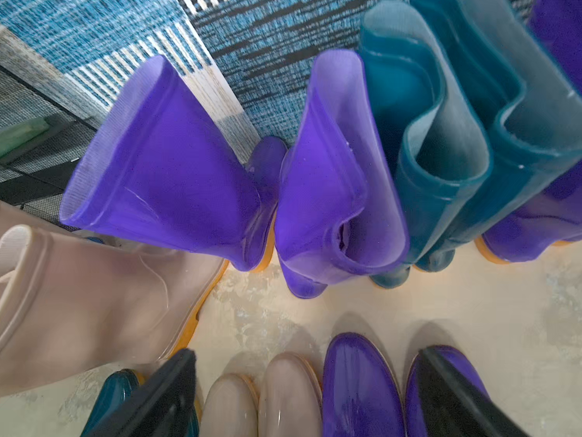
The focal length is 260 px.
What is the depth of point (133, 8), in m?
0.319
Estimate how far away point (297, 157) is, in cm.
22.4
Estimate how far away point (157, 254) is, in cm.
37.0
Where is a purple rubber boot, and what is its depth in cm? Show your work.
Position in the image: (363, 418)
Endpoints: (323, 393), (398, 393)
Size in the image = 398 − 323 = 75 px
Real size ≈ 8.7 cm
Depth = focal length × real size / size in the image = 260 × 8.7 / 75 = 30.2 cm
